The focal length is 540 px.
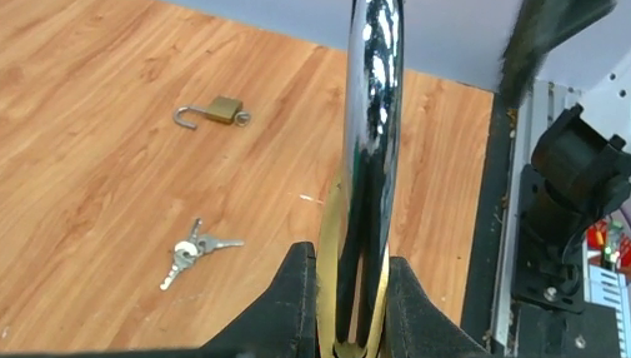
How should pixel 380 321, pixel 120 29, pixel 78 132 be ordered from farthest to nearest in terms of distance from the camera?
pixel 120 29 → pixel 78 132 → pixel 380 321

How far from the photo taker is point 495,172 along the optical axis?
25.04 inches

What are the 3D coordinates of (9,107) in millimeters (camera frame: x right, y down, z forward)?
(-337, -79, 627)

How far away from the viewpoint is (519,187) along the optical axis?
0.609 m

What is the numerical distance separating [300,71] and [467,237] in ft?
1.064

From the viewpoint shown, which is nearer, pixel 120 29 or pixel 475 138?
pixel 475 138

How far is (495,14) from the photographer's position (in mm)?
749

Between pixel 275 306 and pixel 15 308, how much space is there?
432 millimetres

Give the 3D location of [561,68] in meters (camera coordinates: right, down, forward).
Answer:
(0.361, -0.162, 0.765)

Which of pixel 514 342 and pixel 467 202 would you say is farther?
pixel 467 202

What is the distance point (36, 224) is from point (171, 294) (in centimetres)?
15.0

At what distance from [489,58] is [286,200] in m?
0.421

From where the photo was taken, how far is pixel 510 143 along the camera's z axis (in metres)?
0.680

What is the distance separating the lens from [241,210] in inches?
21.65

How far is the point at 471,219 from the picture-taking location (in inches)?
22.54

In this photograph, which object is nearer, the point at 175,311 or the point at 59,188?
the point at 175,311

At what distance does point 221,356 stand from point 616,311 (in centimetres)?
56.4

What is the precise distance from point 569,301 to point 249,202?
33.2 cm

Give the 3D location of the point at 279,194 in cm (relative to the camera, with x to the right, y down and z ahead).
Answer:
(-3.6, 1.7, 57.0)

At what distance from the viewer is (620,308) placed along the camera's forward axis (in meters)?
0.502

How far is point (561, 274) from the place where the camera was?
0.519m

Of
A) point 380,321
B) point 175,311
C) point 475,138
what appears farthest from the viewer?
point 475,138

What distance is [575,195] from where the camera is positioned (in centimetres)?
46.8
